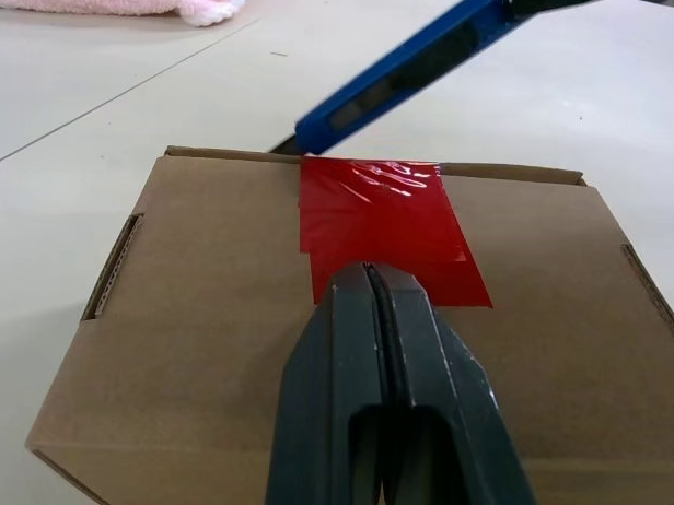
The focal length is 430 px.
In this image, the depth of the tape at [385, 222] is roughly 4.8 inches.
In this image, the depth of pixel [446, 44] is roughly 4.7 inches.
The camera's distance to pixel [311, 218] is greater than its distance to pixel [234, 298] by 0.8 inches.
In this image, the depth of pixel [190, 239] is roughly 4.4 inches.
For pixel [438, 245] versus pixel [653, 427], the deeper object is pixel [438, 245].
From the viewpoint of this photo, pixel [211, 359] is 3.5 inches away.
